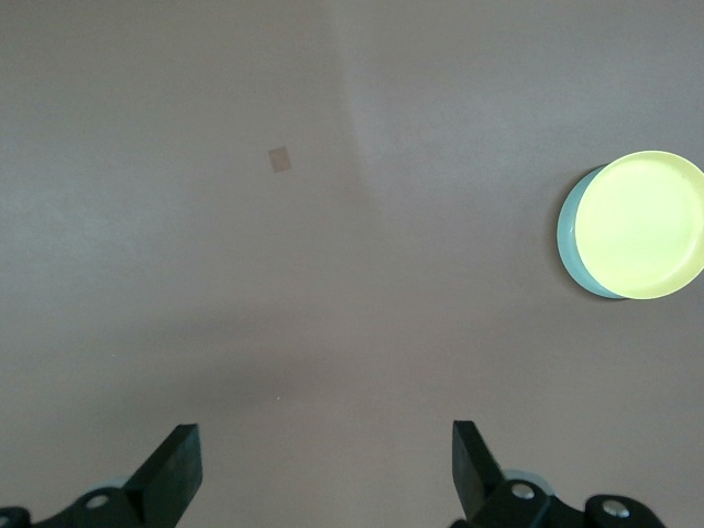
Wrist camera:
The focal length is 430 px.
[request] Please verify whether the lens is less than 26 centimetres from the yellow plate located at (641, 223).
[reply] no
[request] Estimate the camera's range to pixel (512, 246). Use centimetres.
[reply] roughly 56.3 centimetres
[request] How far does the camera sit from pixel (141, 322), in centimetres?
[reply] roughly 56.4 centimetres
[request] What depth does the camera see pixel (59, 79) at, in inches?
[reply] roughly 20.9 inches
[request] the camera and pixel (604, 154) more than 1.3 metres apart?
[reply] no
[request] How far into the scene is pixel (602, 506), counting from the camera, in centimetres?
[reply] roughly 9.6 centimetres
